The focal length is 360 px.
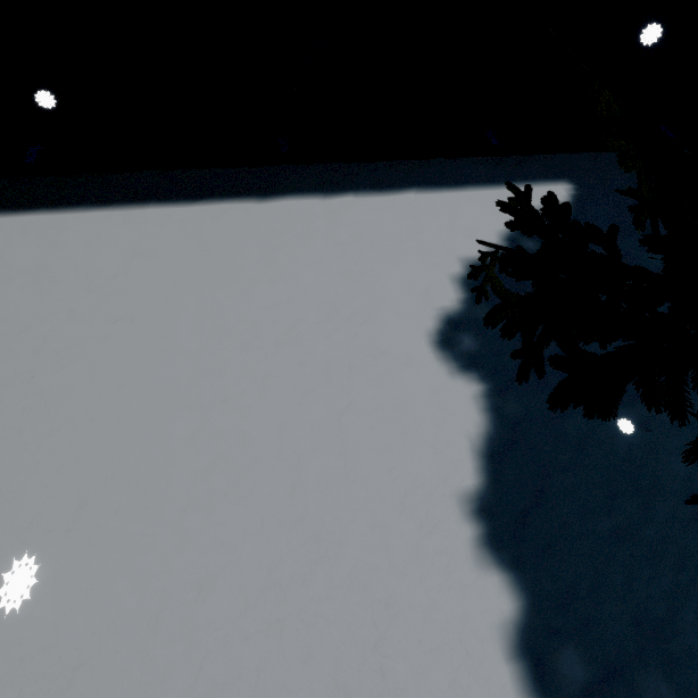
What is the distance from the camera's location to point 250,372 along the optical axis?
8.86 feet

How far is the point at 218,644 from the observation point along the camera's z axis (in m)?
1.90

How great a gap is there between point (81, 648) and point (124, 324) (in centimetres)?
200

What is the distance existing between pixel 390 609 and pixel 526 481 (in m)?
1.19

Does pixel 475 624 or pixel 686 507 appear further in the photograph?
pixel 686 507

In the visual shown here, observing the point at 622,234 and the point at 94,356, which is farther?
the point at 622,234

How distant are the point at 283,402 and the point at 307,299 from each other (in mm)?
946

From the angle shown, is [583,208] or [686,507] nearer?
[686,507]

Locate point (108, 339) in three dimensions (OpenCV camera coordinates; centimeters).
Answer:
(-182, -7, 274)

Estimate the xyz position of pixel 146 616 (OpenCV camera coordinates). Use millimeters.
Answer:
(-1082, 1428, 1942)

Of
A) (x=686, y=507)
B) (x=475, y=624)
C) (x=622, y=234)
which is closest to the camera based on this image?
(x=475, y=624)

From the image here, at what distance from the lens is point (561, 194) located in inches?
160

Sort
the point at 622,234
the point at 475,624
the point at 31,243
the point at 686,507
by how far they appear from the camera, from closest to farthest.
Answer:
the point at 475,624 → the point at 686,507 → the point at 31,243 → the point at 622,234

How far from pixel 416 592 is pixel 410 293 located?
2.18 metres

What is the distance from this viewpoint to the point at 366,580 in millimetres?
2104

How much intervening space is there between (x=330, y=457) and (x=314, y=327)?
3.41 feet

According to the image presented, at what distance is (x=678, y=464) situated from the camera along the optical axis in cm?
259

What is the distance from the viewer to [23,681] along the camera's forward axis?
179 cm

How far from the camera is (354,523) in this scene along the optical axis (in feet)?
7.33

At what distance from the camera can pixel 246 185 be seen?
147 inches

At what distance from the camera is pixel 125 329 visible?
9.16ft

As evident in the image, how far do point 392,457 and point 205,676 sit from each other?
151 cm

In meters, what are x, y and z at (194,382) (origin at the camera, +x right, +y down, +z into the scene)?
(-1.11, 0.24, 2.63)
